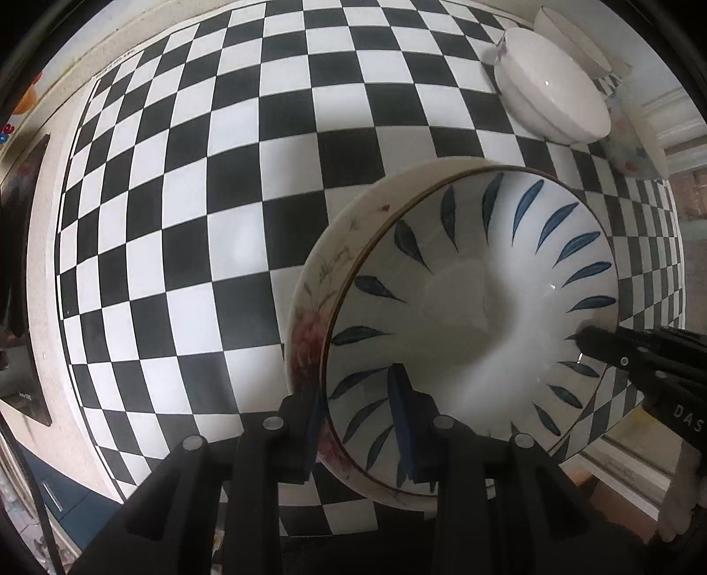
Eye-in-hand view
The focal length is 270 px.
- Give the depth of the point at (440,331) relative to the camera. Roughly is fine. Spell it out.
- Fourteen centimetres
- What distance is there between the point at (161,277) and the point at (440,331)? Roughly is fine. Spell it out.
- Seventeen centimetres
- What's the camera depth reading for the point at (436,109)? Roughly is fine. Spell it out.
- Fifteen centimetres
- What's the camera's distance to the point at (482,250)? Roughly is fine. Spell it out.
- Thirteen centimetres
